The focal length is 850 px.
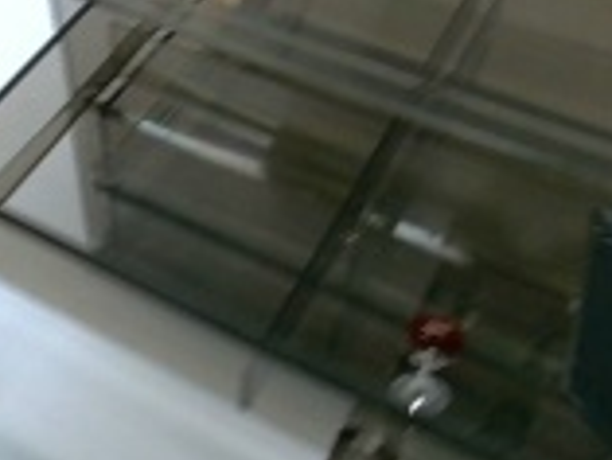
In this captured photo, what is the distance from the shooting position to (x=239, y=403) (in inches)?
6.36

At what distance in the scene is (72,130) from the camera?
0.682 ft

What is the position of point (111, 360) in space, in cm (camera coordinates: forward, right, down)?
(24.3, -5.7, 3.8)

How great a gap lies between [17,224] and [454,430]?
82 millimetres

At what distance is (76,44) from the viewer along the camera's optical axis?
187 millimetres

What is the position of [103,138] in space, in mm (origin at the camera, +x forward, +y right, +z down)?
(221, -54, -24)

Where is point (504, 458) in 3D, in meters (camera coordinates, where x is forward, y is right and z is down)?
(0.128, 0.028, 0.032)

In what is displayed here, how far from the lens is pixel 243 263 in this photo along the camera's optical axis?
23.7 cm

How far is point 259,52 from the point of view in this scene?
0.568 feet

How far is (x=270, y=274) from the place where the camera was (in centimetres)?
23.5

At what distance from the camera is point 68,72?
0.190 meters

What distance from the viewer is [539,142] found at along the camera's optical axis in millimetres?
166

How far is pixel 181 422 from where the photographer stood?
0.770 ft
